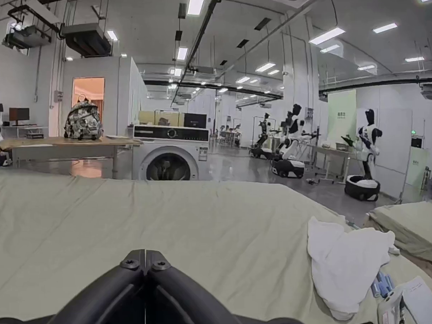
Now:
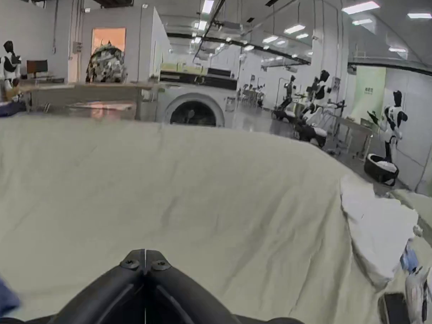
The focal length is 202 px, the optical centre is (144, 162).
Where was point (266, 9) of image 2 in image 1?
[237, 51]
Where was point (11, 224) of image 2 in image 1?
out of view
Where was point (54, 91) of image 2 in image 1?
[34, 148]
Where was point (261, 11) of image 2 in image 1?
[233, 53]
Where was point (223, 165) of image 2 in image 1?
[190, 223]
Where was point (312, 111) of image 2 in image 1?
[287, 145]
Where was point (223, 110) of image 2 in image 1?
[196, 160]
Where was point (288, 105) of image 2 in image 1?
[265, 142]
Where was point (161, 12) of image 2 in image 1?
[138, 60]
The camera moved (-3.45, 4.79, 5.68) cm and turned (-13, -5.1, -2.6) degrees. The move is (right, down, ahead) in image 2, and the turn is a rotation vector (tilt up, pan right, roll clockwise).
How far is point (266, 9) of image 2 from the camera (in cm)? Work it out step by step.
In image 1: (237, 51)
Lens distortion: too large to triangulate
Estimated depth ~ 558.8 cm
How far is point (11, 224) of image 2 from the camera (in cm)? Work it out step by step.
In image 1: out of view, so can't triangulate
Estimated depth ~ 28.3 cm
